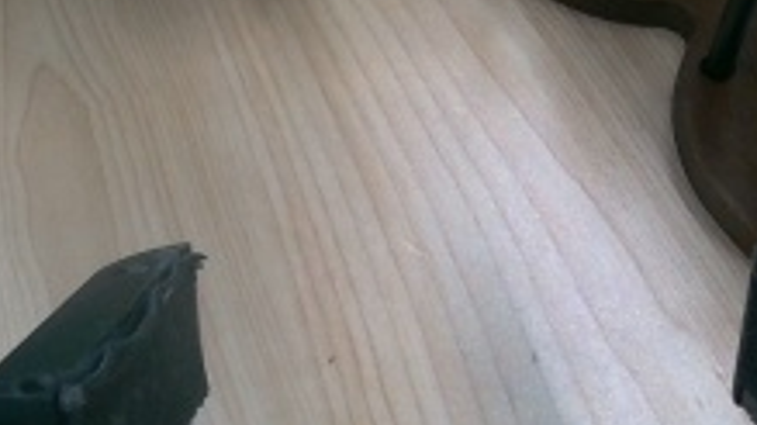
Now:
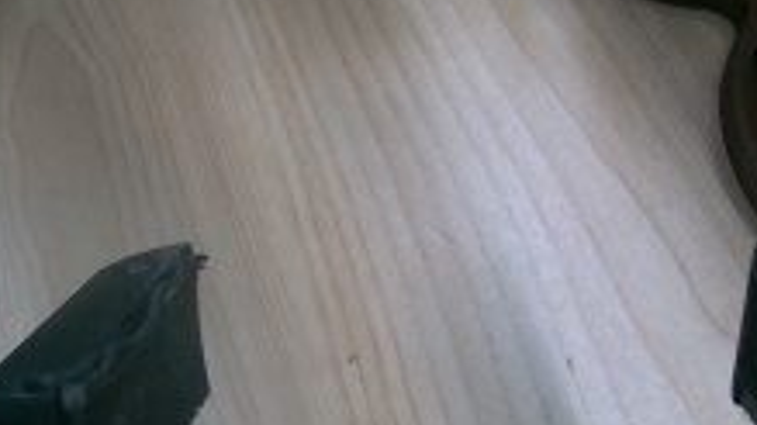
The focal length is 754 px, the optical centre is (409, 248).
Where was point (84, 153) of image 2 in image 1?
[84, 181]
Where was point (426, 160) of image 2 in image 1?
[399, 175]
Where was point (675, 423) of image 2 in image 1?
[635, 410]
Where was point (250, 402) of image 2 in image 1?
[237, 403]
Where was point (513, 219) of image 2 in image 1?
[480, 226]
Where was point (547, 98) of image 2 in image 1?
[511, 114]
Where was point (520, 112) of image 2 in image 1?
[485, 128]
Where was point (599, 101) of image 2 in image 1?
[560, 115]
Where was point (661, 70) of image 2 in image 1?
[618, 84]
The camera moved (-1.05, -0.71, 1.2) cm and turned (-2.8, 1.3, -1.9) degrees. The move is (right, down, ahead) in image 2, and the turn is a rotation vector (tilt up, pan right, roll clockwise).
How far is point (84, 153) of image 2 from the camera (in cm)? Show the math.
In image 1: (84, 181)
Lens distortion: small
Corrected for the turn = (84, 181) rotated by (2.8, -1.3, 1.9) degrees = (65, 132)
Parallax in y = 132 - 153 = -21 px
Pixels from centre = 132 - 248 = -116 px
Depth = (focal length * move down - pixels from centre * move ahead) / parallax = (754 * (-0.71) - (-116) * 1.2) / (-21) = (-535.34 - (-139.2)) / (-21) = -396.14 / (-21) = 18.9 cm
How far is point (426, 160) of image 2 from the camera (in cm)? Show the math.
In image 1: (399, 175)
Lens distortion: small
Corrected for the turn = (399, 175) rotated by (2.8, -1.3, 1.9) degrees = (385, 137)
Parallax in x = 385 - 426 = -41 px
Pixels from centre = 385 - 409 = -24 px
Depth = (focal length * move right - pixels from centre * move ahead) / parallax = (754 * (-1.05) - (-24) * 1.2) / (-41) = (-791.7 - (-28.8)) / (-41) = -762.9 / (-41) = 18.6 cm
